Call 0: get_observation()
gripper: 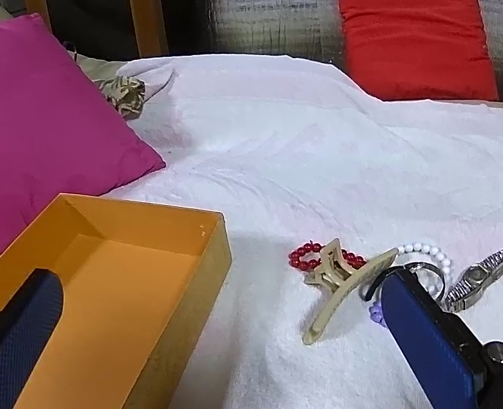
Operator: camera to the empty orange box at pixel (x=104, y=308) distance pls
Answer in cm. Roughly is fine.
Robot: 32 cm
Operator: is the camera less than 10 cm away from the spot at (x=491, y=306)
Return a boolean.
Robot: false
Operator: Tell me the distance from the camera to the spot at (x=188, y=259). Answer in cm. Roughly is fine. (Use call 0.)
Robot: 37 cm
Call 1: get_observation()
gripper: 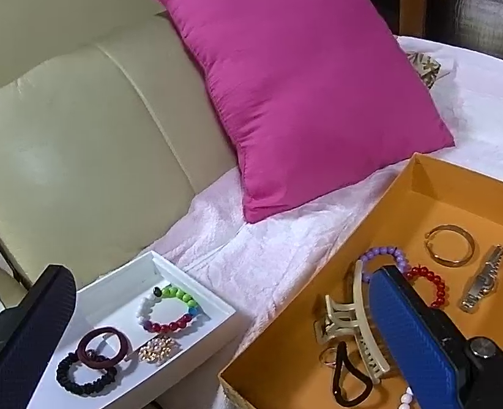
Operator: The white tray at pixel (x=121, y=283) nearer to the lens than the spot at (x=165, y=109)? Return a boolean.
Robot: true
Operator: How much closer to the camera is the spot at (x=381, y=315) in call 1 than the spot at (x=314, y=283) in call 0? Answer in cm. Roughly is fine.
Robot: 23 cm
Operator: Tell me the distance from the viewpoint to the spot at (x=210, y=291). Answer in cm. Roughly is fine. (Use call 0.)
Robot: 31 cm
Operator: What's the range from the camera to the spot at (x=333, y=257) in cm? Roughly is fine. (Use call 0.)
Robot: 33 cm
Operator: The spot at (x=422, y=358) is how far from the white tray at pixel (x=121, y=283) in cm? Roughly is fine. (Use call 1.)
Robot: 36 cm
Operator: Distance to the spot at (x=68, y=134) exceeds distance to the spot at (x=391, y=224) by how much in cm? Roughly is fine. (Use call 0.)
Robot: 6 cm
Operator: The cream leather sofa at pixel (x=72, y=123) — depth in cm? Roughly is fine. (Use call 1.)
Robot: 41 cm
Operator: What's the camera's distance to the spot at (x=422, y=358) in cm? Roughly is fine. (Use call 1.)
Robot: 8 cm
